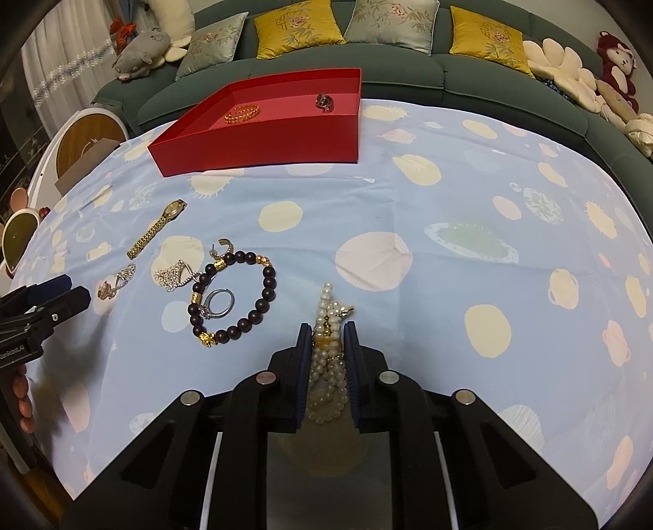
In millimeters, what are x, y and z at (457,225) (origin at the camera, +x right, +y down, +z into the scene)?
(97, -29, 167)

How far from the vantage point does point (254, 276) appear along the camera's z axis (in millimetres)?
160

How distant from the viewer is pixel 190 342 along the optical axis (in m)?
0.136

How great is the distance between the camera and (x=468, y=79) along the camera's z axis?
57.7 centimetres

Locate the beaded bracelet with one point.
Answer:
[261,294]

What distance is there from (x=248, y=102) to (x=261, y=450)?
49.8cm

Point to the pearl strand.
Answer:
[328, 321]

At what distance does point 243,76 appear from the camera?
29.25 inches

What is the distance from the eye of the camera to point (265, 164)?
0.234 metres

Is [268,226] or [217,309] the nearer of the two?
[217,309]

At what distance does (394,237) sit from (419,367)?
0.086 m

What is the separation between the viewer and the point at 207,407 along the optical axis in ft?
0.217

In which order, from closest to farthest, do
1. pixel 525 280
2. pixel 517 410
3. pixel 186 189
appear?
1. pixel 517 410
2. pixel 525 280
3. pixel 186 189

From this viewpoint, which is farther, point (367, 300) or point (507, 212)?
point (507, 212)

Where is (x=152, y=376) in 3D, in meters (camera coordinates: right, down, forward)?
(-0.113, 0.072, 0.122)

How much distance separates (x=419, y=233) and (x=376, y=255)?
1.43 inches

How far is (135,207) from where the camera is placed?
233 mm

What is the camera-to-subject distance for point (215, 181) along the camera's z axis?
8.83 inches

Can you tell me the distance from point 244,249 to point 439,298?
13.4cm
